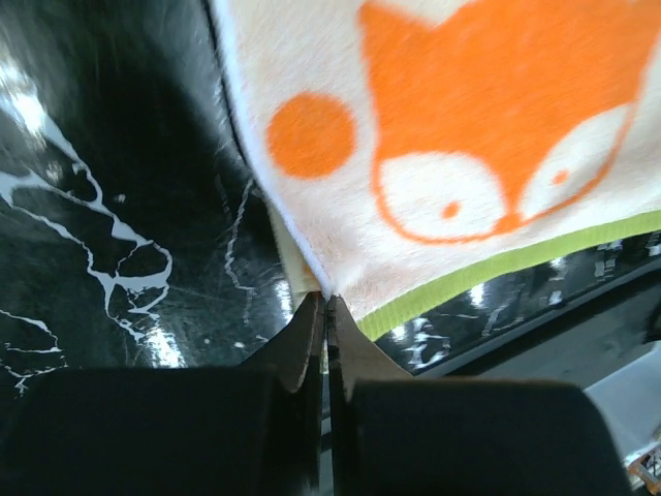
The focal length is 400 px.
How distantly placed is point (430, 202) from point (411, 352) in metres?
0.108

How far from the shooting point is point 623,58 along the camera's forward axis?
0.175 meters

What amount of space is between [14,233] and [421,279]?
160 millimetres

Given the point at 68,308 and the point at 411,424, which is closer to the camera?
the point at 411,424

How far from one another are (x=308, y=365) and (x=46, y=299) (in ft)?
0.336

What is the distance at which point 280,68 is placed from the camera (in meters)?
0.122

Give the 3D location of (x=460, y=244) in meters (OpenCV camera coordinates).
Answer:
(0.062, -0.004, 0.193)

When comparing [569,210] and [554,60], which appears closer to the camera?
[554,60]

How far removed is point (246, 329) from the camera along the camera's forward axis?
0.579ft

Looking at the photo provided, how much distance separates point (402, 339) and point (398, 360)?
15.1 cm

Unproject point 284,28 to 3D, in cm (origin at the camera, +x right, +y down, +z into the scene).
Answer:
(-1.4, -6.5, 11.6)

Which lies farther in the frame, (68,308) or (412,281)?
(412,281)

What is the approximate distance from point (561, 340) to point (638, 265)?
0.275 feet

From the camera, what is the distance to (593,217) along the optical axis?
227 millimetres

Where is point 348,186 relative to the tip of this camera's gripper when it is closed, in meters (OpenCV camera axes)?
(0.008, -0.044, 0.003)

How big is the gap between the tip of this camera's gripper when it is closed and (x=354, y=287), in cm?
2.9

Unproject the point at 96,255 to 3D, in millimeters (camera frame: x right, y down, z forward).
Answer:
(-78, 1, 132)

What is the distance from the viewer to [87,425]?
0.105 feet

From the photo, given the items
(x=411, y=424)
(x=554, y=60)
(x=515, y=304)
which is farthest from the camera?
(x=515, y=304)

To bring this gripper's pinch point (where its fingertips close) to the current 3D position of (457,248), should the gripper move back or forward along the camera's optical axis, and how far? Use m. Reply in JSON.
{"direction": "forward", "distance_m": 0.045}

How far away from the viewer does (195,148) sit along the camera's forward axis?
12.7 centimetres

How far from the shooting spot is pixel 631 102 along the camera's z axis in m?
0.191

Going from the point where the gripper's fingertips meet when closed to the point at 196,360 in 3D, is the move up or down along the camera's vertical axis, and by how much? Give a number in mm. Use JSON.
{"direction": "down", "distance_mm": 28}

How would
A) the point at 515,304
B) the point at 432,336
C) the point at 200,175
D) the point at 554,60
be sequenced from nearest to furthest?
the point at 200,175, the point at 554,60, the point at 432,336, the point at 515,304

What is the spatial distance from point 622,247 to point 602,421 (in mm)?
312

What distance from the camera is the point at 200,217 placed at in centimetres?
14.0

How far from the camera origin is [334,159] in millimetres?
144
